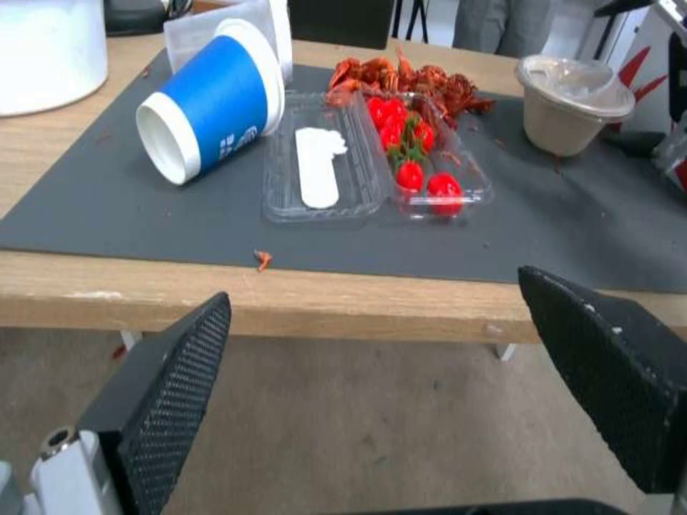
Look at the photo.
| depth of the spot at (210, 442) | 87 centimetres |
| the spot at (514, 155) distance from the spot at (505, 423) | 84 centimetres |
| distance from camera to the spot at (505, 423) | 108 centimetres |
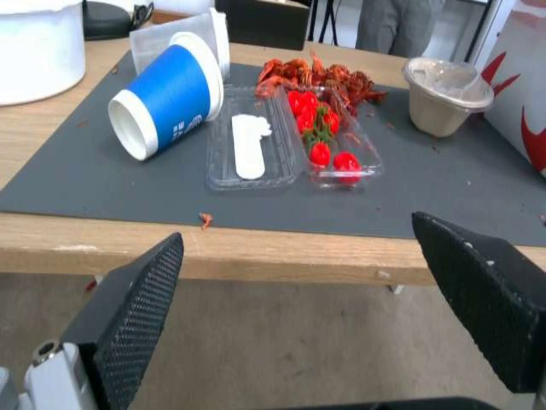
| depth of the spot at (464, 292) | 9 centimetres |
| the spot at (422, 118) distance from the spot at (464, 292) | 44 centimetres |
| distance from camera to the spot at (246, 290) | 110 centimetres |
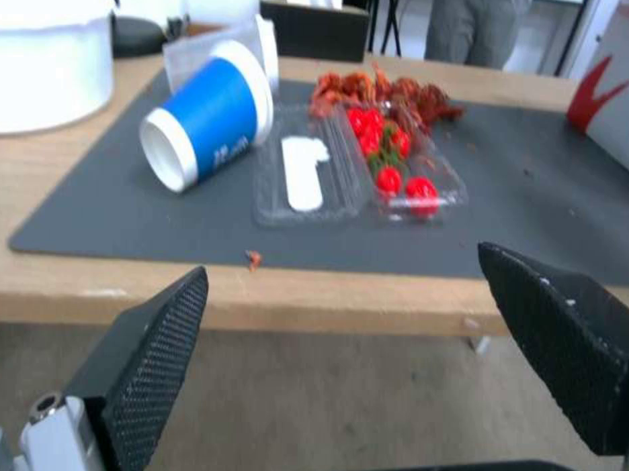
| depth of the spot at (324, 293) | 25 centimetres |
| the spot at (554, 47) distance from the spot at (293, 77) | 326 centimetres |
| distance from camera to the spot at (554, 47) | 286 centimetres |
